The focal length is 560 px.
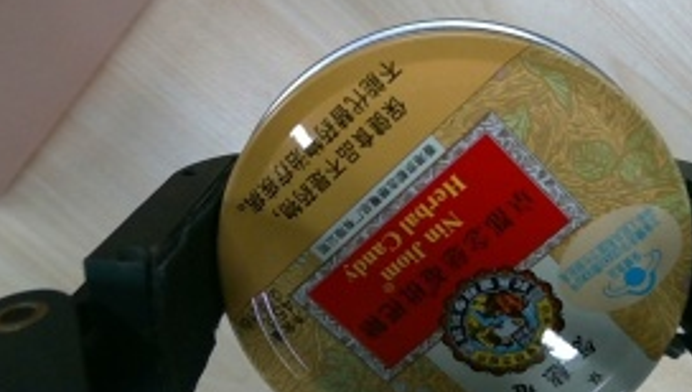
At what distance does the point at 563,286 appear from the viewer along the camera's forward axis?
0.069 m

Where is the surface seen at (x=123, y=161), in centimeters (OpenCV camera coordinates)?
(-8.5, -1.4, 22.1)

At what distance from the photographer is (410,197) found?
0.221 ft

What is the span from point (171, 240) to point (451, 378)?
0.040m

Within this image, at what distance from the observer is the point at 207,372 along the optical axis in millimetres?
247

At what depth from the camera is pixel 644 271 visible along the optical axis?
2.65 inches

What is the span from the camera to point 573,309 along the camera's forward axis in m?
0.069

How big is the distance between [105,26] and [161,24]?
25mm

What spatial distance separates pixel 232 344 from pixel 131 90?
11.1 cm

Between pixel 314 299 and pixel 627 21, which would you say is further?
pixel 627 21

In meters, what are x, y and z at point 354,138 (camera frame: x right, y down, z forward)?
(0.001, -0.007, 0.066)

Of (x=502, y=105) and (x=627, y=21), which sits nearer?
(x=502, y=105)

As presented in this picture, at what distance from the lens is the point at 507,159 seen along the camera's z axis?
0.211ft

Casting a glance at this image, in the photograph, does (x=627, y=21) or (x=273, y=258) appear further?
(x=627, y=21)

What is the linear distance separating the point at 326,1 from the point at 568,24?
9.0 cm

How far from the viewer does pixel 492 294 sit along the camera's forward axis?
0.229 ft

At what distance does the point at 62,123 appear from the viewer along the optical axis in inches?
8.59

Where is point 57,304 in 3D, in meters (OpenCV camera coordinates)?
(-0.032, 0.012, 0.065)

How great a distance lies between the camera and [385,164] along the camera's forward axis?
66 millimetres

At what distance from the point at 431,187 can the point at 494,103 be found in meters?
0.013
